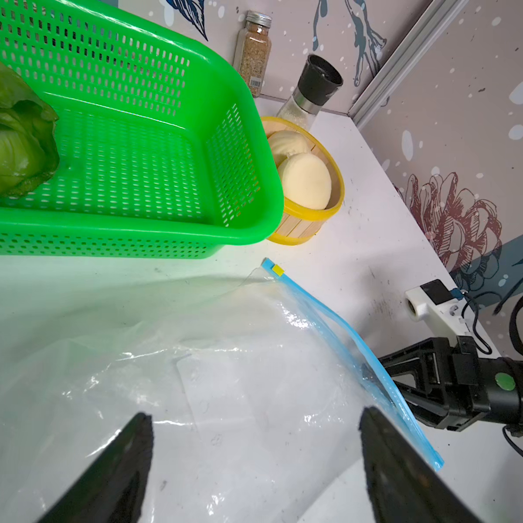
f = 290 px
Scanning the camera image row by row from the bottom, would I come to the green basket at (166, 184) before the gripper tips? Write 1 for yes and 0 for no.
0
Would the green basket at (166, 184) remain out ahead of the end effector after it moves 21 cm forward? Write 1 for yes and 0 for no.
1
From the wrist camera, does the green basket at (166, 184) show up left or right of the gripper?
left
